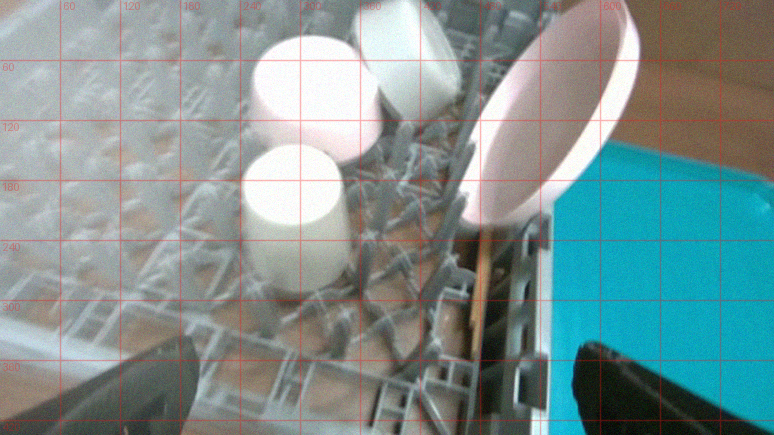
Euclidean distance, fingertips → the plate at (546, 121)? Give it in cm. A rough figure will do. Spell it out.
Twenty-eight centimetres.
